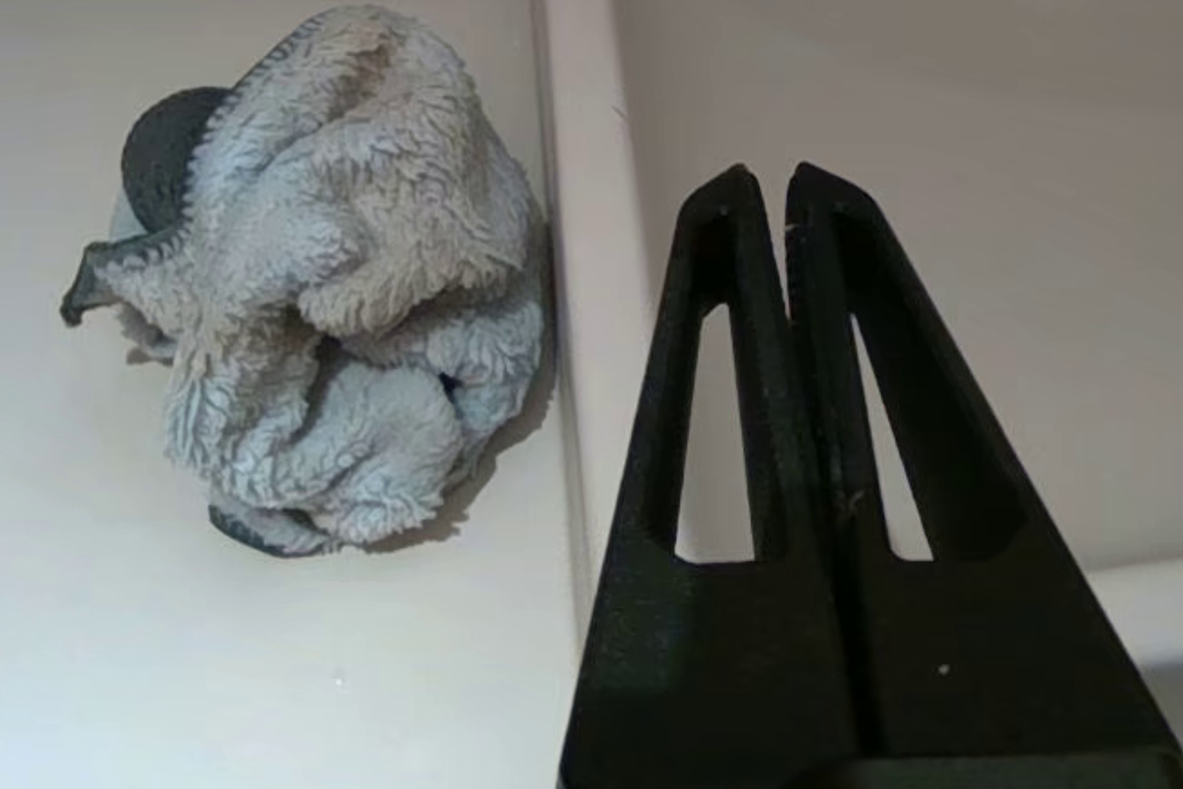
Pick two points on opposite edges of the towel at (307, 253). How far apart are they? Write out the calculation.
Actual size ≈ 8.5 cm
Opposite edges: (204, 128), (480, 464)
Apparent size = √((480 - 204)² + (464 - 128)²) = 435 px
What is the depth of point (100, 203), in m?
0.32
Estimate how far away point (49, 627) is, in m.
0.24
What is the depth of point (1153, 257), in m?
0.33
